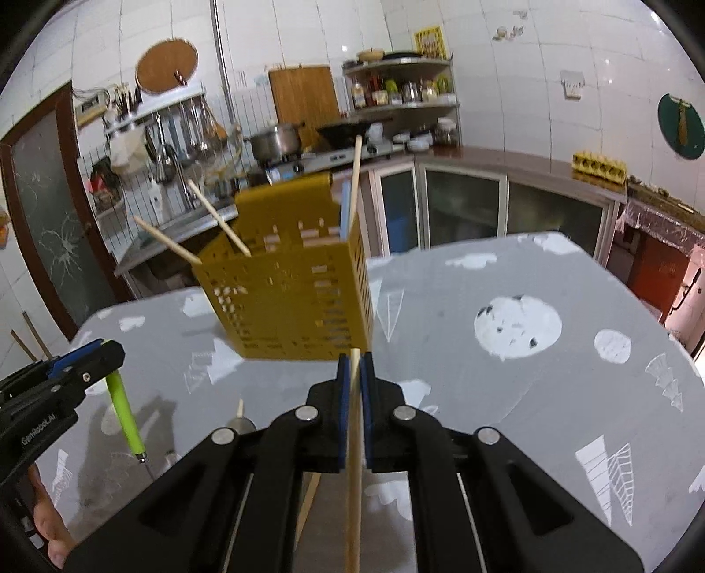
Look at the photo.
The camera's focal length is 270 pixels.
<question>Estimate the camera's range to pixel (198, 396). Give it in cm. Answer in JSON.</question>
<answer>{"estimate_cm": 24.7}</answer>
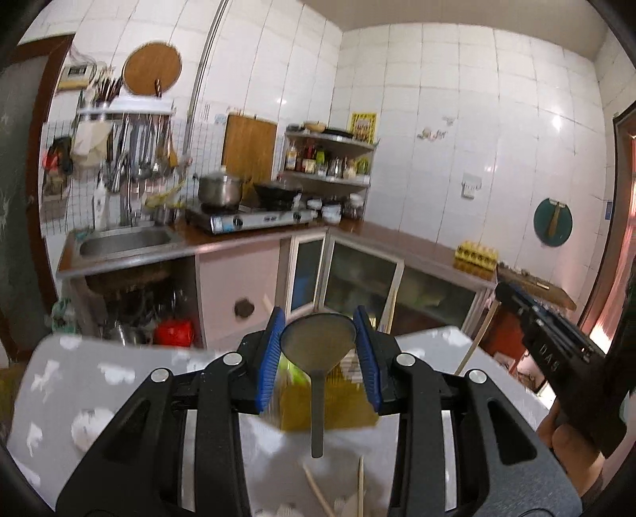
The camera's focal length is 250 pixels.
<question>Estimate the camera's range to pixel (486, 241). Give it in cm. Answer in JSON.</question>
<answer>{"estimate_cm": 147.4}</answer>
